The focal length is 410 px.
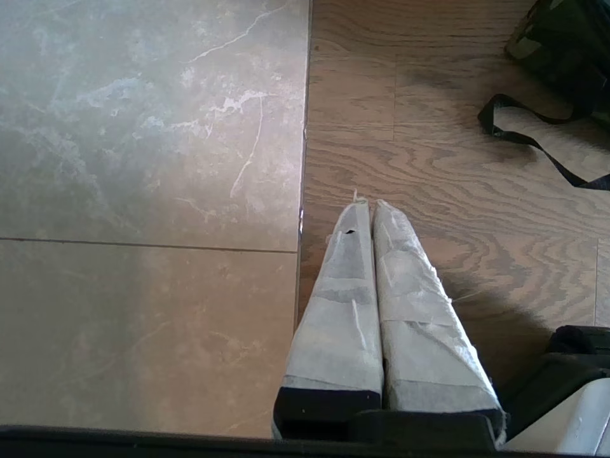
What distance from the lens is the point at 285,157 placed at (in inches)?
24.14

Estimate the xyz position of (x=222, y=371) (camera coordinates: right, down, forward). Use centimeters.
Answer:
(-11.7, 20.4, 59.4)

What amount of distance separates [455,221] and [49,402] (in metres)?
0.660

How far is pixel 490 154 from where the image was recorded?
1.953 feet

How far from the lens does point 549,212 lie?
0.586 meters

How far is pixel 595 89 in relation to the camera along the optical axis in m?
0.502

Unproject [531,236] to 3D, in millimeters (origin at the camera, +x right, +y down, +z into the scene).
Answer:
(337, 12, 587)

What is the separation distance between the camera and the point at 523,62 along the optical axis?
1.916 ft

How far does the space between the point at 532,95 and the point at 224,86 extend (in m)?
0.461

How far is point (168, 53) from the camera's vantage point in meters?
0.630

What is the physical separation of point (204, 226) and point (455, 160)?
15.06 inches

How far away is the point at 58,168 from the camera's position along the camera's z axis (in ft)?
2.070

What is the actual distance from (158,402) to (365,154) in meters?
0.471

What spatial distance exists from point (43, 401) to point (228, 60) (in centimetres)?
57.6

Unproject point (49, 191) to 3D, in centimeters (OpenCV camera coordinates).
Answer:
(-37.9, -5.6, 63.1)

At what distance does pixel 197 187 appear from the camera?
61.4 cm

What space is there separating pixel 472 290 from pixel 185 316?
42.2cm

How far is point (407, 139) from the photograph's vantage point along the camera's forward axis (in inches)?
23.81
